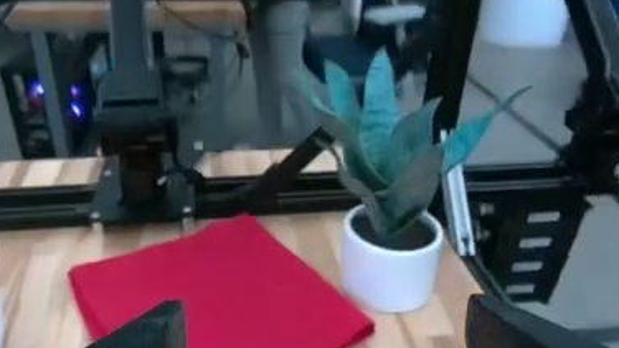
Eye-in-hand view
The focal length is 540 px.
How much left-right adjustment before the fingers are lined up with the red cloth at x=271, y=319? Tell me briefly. 1.4 centimeters to the left, roughly.
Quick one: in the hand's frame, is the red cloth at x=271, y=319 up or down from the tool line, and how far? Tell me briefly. It's 20.0 centimeters down.
